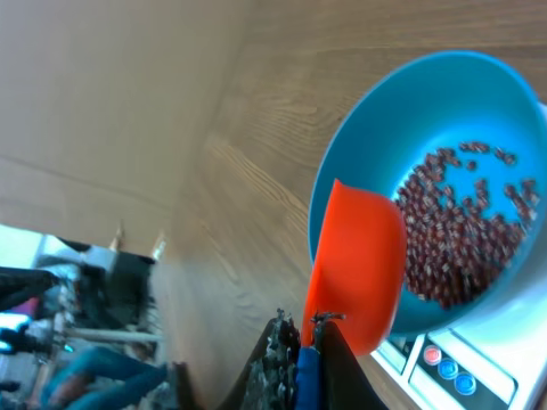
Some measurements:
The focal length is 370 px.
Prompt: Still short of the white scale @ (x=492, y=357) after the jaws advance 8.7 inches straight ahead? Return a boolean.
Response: False

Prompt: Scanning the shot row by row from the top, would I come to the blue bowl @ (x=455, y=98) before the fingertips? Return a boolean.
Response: True.

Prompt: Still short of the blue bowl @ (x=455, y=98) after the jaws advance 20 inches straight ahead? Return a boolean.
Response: False

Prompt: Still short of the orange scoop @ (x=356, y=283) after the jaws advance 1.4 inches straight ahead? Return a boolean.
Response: False

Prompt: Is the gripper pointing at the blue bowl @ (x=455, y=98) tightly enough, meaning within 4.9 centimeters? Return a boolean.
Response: False

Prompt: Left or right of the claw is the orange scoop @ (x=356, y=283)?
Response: Right, no doubt.

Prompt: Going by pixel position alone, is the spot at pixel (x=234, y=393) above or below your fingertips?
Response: The spot at pixel (x=234, y=393) appears below the fingertips in the image.

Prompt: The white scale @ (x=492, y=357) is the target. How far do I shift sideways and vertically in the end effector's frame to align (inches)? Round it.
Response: You'd move 4 inches to the right and 4 inches down.

